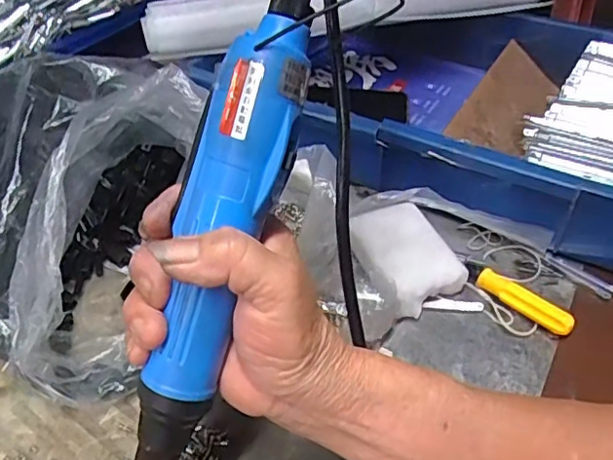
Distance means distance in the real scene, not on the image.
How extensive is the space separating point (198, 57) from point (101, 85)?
0.390 feet

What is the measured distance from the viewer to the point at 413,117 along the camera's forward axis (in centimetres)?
58.1

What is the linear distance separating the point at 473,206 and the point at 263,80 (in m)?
0.257

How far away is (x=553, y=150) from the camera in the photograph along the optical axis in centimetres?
44.6

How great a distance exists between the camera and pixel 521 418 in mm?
255

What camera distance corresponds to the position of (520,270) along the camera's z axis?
1.396ft

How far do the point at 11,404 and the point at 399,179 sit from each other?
31.7 cm

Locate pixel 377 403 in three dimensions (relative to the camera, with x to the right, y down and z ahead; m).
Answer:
(0.031, 0.076, 0.249)

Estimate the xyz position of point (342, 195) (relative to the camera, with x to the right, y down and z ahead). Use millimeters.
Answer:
(18, -18, 289)

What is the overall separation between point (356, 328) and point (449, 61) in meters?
0.427

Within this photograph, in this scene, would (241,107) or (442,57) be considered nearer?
(241,107)

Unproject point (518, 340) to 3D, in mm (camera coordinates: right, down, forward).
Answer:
(142, 74, 379)

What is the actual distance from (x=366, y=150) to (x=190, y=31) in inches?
7.58

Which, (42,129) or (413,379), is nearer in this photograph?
(413,379)

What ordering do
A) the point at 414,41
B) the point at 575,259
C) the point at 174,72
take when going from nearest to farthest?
1. the point at 174,72
2. the point at 575,259
3. the point at 414,41

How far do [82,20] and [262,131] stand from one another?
0.467 metres

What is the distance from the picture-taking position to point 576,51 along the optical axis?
1.878 ft

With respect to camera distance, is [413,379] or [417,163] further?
[417,163]

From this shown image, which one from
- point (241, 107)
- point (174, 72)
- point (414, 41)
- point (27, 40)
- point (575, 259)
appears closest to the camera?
point (241, 107)

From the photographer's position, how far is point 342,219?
11.48 inches

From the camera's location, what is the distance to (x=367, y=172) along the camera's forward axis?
1.553 ft

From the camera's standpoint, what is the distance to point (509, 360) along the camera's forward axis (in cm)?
36.9

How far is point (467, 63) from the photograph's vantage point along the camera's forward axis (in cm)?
62.3
